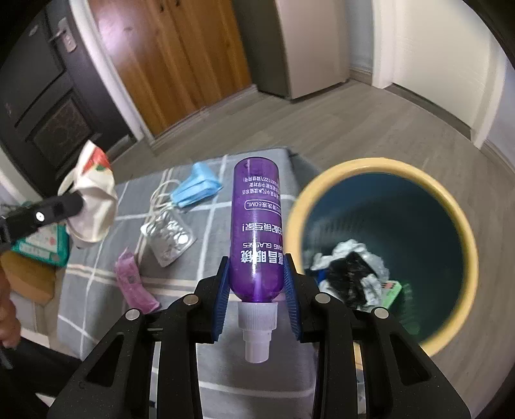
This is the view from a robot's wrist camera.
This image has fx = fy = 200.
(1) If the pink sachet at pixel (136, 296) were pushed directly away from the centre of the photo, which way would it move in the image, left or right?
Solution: left
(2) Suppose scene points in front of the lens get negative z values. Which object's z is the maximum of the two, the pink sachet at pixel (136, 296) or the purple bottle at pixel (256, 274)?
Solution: the purple bottle
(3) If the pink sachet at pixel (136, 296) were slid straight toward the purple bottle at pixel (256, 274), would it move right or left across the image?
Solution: right
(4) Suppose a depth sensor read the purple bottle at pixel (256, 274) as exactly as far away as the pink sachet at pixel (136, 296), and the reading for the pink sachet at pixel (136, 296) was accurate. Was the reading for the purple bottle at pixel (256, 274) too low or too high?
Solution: too high
